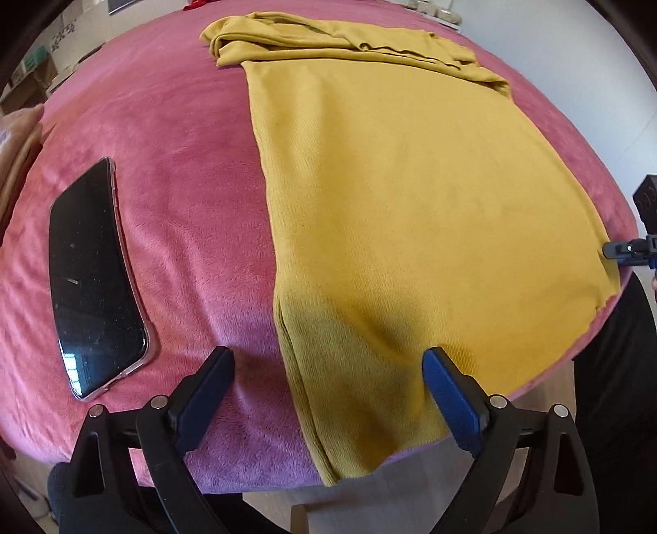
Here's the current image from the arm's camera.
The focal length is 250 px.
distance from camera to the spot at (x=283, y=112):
14.5 centimetres.
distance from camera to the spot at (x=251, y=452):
9.6 centimetres.
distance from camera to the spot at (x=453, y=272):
12.9 centimetres.
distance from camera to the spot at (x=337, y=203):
12.8 centimetres.
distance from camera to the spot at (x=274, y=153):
13.0 centimetres.
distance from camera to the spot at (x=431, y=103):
17.9 centimetres.
